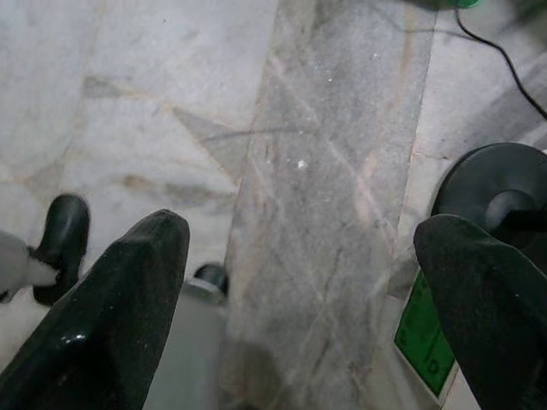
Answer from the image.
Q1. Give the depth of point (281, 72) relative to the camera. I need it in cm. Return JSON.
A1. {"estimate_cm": 65.0}

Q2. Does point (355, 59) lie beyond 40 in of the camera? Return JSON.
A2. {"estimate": false}

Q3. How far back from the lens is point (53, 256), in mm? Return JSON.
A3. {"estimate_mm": 591}

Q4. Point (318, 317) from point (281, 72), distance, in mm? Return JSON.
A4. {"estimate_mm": 465}

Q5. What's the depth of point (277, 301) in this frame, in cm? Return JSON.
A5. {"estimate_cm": 65.4}

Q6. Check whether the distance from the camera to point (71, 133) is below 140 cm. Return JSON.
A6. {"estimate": true}

